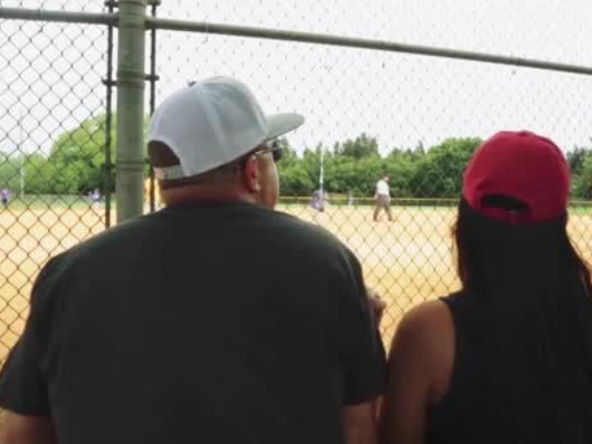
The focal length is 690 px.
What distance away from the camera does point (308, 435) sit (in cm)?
131

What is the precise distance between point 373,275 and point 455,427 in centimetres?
1026

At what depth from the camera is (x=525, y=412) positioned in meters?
1.43

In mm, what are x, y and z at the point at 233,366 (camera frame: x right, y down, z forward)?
(-115, 264, 1273)

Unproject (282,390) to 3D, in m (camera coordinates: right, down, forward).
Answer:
(-0.03, 0.31, 1.29)

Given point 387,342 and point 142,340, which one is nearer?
point 142,340

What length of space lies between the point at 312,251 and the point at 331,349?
7.7 inches

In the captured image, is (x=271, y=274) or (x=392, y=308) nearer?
(x=271, y=274)

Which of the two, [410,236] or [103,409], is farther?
[410,236]

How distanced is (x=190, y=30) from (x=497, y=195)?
174 cm

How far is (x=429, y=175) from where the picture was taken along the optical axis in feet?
41.2

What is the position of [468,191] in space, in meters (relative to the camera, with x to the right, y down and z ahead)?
(0.38, -0.07, 1.50)

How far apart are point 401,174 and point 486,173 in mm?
13760

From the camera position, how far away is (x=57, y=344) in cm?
131

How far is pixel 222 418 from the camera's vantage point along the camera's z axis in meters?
1.27

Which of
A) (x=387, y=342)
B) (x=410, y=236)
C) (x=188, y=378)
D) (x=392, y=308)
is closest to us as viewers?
(x=188, y=378)

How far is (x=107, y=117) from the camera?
266 cm

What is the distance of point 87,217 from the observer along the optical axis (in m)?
23.6

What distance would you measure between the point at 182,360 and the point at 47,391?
304 millimetres

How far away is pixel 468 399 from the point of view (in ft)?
4.62

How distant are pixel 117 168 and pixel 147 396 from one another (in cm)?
138

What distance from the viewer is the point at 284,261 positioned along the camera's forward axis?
50.9 inches

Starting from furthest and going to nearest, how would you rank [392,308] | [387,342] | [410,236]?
[410,236] → [392,308] → [387,342]
